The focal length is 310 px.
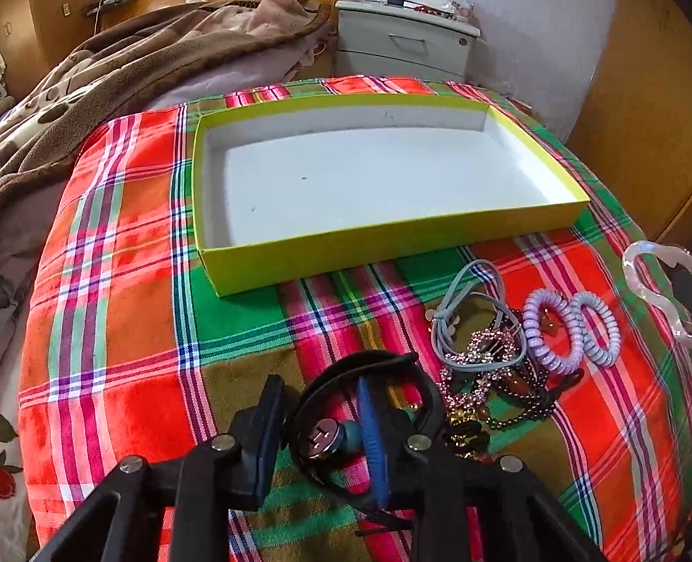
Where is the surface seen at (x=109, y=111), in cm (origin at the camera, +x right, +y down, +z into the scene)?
(-33.4, -25.9, 30.1)

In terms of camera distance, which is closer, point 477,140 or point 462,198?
point 462,198

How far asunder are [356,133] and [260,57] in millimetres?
430

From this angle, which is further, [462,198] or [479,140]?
[479,140]

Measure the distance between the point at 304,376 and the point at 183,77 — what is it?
0.51 m

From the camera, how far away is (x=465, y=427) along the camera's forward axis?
0.11 m

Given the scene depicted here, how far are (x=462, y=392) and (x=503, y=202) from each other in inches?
6.09

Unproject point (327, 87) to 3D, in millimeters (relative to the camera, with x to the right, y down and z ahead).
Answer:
(-16, -219, 300)

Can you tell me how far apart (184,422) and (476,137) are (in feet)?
1.08

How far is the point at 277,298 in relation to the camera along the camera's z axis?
146mm

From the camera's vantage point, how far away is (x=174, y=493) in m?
0.06

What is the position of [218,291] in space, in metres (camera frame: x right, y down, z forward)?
(-0.060, 0.004, 0.138)

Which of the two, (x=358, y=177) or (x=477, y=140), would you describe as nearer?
(x=358, y=177)

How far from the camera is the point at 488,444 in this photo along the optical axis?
11.4 cm

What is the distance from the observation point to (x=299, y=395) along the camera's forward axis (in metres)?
0.12

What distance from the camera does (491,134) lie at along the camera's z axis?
27.4 cm

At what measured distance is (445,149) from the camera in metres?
0.24

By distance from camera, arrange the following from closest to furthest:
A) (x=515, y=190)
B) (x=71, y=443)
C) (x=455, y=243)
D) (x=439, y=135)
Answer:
(x=71, y=443) → (x=455, y=243) → (x=515, y=190) → (x=439, y=135)

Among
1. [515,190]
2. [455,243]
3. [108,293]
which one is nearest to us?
[108,293]

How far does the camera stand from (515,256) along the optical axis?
18.2 cm

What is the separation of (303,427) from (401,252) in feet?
0.33

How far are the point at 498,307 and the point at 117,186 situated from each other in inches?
10.73

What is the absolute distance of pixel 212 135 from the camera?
0.672ft
